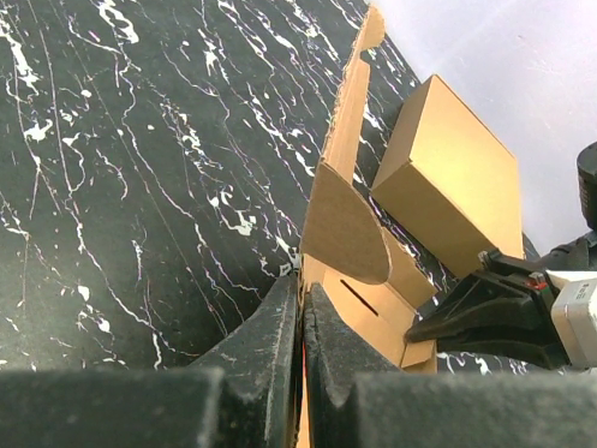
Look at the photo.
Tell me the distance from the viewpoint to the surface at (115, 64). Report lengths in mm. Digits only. 370
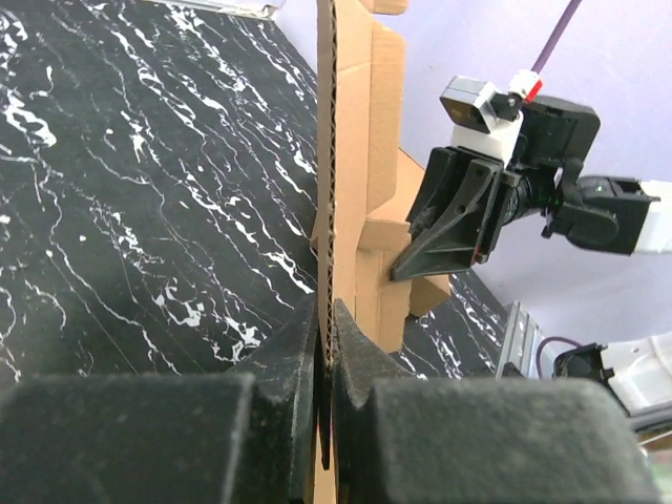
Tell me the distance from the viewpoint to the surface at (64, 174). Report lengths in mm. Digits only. 329
